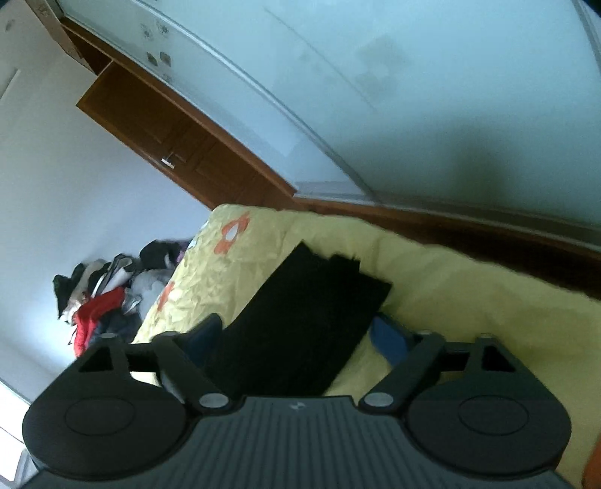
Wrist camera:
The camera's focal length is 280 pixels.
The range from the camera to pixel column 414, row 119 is 469 mm.
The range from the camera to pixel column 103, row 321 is 1621 mm.
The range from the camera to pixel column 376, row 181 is 826 mm.
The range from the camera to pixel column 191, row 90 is 1085 mm.
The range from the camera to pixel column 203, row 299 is 410 mm.
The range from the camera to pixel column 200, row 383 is 63 mm.
